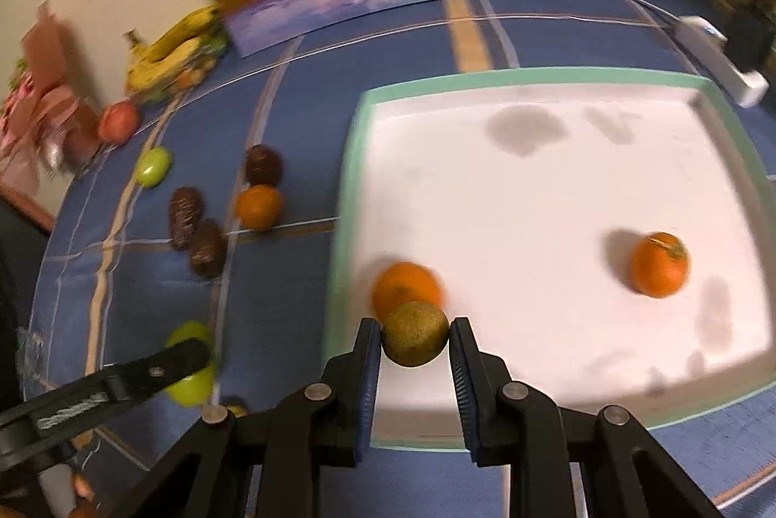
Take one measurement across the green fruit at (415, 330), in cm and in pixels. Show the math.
Physical span: about 2.3 cm
Edges: (415, 301), (415, 366)
Span in pixels = 366 - 301 = 65 px
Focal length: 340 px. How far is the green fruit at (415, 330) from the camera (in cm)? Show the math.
Depth = focal length * physical span / span in pixels = 340 * 2.3 / 65 = 12.0 cm
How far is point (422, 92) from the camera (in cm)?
23.4
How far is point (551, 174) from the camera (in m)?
0.203
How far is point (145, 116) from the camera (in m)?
0.430
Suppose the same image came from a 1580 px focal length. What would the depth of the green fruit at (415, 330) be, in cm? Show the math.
Depth = focal length * physical span / span in pixels = 1580 * 2.3 / 65 = 55.9 cm
